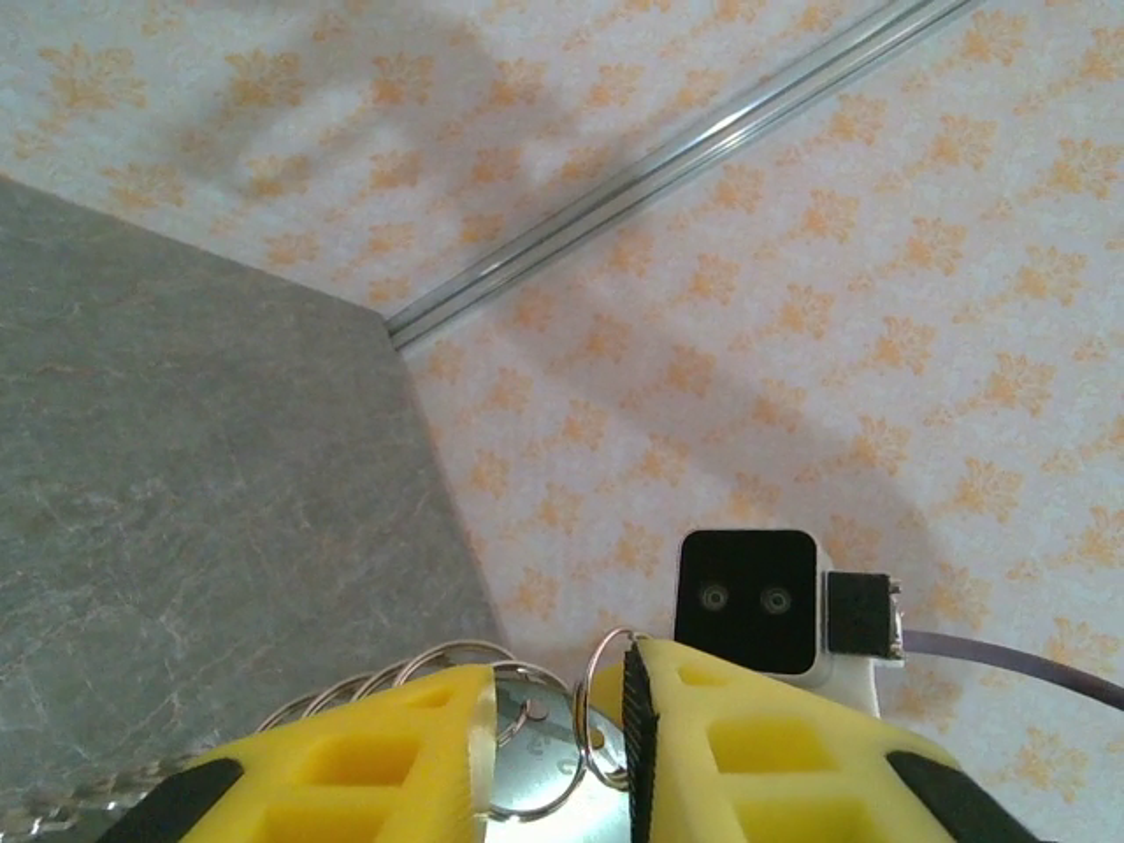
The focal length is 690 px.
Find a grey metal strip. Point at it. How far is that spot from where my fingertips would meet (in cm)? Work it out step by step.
Where the fingertips would meet: at (562, 678), depth ≈ 9.4 cm
Grey metal strip: at (501, 267), depth ≈ 76.2 cm
Forward = object depth - fingertip depth = 76.2 - 9.4 = 66.8 cm
Right of the fingertips ≈ -5.9 cm
Down from the fingertips ≈ -20.6 cm
Distance = √(forward² + right² + down²) = √(66.8² + (-5.9)² + (-20.6)²) = 70.2 cm
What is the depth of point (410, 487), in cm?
68.1
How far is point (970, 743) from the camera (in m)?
0.57
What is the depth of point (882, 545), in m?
0.61
